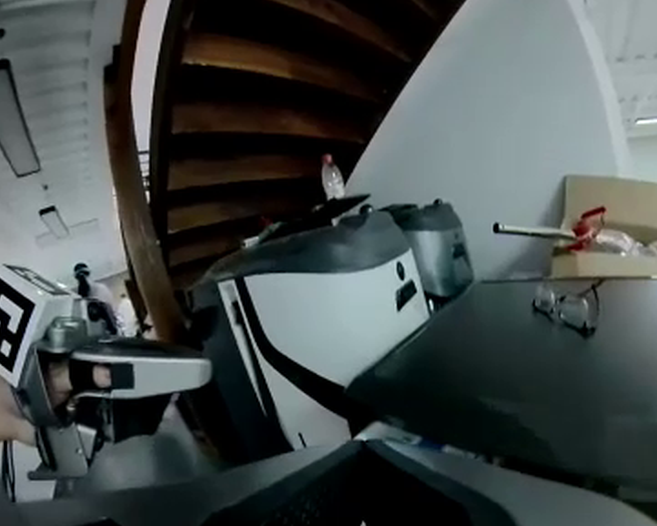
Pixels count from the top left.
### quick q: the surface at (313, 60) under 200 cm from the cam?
Yes.

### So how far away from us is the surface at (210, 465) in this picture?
It's 134.9 cm away.

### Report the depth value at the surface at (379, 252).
About 64.6 cm.

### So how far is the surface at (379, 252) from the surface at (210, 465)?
Estimated: 164.4 cm.

